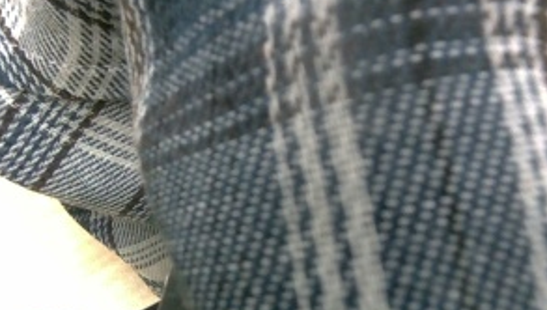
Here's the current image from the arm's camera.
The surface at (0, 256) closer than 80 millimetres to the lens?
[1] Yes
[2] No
[2] No
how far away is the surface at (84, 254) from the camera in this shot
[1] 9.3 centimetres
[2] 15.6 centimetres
[2] 15.6 centimetres
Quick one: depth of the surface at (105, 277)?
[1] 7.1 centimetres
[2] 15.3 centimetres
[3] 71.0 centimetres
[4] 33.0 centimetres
[2] 15.3 centimetres
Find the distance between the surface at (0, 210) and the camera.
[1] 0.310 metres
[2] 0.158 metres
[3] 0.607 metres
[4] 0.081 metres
[2] 0.158 metres
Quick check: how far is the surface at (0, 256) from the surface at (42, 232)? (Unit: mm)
14 millimetres
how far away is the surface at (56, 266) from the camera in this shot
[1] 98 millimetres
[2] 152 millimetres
[2] 152 millimetres
